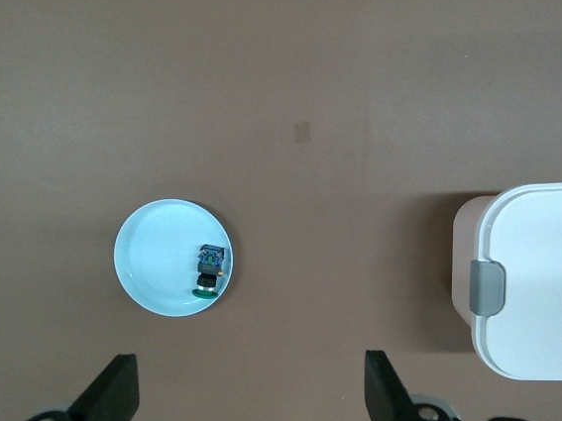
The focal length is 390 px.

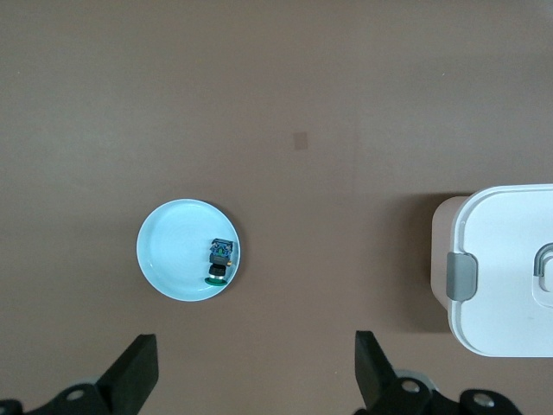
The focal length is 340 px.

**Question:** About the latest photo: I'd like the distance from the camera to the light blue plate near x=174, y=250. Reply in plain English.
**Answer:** 60.6 cm.

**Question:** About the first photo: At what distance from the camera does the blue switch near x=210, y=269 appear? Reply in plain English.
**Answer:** Somewhere near 57.4 cm.

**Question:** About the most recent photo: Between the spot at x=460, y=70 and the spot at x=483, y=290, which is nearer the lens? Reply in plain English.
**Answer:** The closer one is the spot at x=483, y=290.

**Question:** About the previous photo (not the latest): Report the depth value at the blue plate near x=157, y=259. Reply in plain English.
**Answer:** Close to 60.4 cm.

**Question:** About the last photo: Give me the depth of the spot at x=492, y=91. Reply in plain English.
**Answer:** I'd estimate 56.1 cm.

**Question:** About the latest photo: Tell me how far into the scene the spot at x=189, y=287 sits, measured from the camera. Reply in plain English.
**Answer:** It's 61.2 cm away.

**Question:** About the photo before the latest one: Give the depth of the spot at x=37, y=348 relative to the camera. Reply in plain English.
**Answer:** 62.8 cm.

